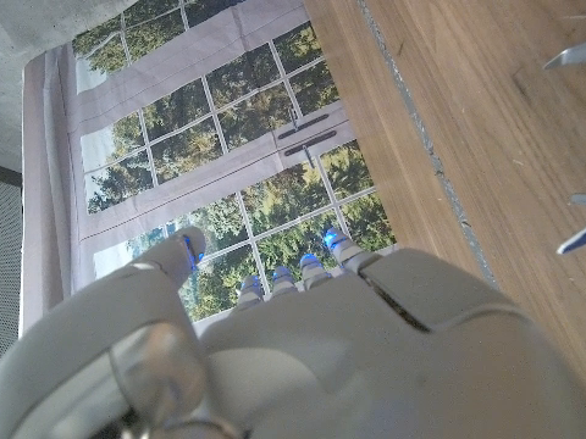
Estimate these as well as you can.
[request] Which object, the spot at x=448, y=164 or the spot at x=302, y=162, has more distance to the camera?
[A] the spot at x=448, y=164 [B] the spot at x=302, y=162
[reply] B
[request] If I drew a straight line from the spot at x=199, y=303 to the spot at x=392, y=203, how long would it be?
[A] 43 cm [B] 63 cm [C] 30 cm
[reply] A
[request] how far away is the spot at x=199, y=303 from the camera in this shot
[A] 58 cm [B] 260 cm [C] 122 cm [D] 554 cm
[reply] A
